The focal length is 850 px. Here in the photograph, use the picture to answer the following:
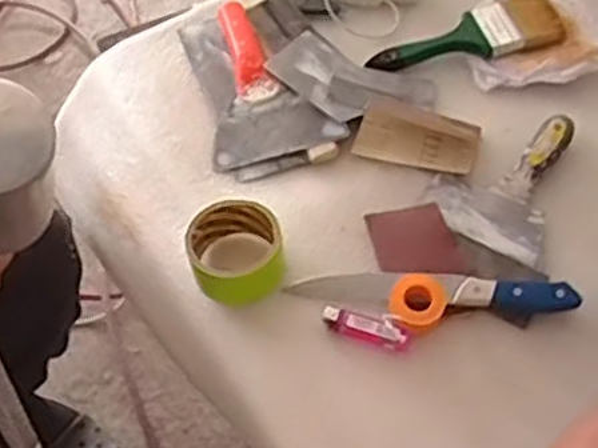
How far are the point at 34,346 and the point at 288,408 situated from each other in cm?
52.3

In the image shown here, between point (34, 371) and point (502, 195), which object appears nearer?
point (502, 195)

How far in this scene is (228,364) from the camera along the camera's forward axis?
0.75m

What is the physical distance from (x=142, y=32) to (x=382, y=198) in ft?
1.22

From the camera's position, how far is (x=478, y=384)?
727 mm

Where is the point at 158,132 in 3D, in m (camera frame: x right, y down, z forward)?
(-0.152, -0.099, 0.911)

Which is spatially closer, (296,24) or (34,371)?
(296,24)

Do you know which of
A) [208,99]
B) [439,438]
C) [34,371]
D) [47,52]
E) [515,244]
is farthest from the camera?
[47,52]

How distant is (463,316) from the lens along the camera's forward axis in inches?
30.15

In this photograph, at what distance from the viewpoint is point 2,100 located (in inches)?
19.45

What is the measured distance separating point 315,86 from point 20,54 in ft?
3.36

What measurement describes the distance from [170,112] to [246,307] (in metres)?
0.26

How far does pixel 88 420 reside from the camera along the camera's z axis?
47.52 inches

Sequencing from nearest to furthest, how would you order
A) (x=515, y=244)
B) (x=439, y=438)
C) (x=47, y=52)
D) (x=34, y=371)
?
1. (x=439, y=438)
2. (x=515, y=244)
3. (x=34, y=371)
4. (x=47, y=52)

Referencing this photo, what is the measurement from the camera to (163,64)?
0.97m

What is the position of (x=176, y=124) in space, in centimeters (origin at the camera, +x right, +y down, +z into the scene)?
(-13.3, -10.8, 91.5)

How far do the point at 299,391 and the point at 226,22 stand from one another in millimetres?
468

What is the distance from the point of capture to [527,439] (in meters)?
0.70

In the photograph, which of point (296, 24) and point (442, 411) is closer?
point (442, 411)

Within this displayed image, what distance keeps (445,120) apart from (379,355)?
283 mm

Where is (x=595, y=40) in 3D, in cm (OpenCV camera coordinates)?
(33.1, -20.5, 95.0)

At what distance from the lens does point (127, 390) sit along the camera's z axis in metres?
1.27

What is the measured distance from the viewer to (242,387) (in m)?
0.73
